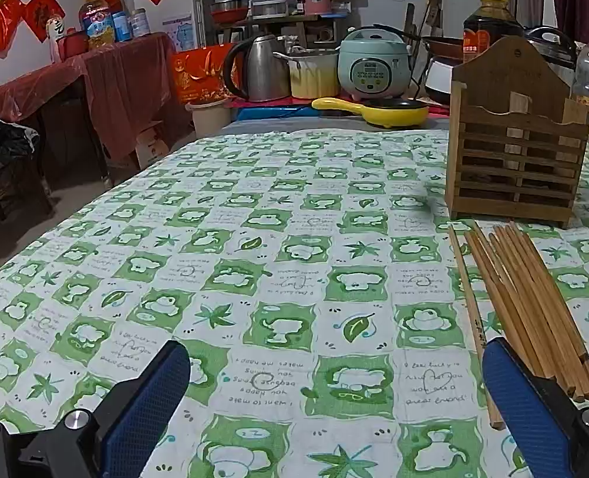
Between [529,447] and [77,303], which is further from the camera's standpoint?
[77,303]

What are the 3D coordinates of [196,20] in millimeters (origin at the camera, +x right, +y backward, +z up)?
(-706, -2065, 1469)

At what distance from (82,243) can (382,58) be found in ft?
2.86

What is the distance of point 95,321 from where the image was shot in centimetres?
23.6

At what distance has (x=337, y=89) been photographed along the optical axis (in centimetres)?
103.7

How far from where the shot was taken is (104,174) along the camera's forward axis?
1789 millimetres

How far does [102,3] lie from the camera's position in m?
1.38

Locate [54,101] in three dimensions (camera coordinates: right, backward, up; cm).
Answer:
(-122.2, -142.3, 67.8)

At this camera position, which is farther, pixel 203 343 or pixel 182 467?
pixel 203 343

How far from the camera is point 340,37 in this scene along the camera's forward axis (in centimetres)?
209.7

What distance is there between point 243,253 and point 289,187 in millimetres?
150

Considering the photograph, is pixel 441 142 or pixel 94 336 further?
pixel 441 142

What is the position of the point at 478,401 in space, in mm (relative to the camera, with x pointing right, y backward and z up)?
(96, -160, -88)

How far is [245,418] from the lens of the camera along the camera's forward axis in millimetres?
166

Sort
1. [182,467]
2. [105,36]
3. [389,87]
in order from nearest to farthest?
1. [182,467]
2. [389,87]
3. [105,36]

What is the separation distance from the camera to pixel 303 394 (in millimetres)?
179

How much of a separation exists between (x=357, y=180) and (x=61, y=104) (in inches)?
67.92

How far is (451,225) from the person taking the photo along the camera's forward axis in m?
0.34

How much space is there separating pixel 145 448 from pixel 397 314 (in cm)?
18.7

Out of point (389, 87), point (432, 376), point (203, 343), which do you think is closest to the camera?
point (432, 376)

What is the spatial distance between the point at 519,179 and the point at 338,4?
2206 millimetres

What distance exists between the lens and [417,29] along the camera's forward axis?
204.3 centimetres

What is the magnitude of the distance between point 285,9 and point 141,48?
901 mm
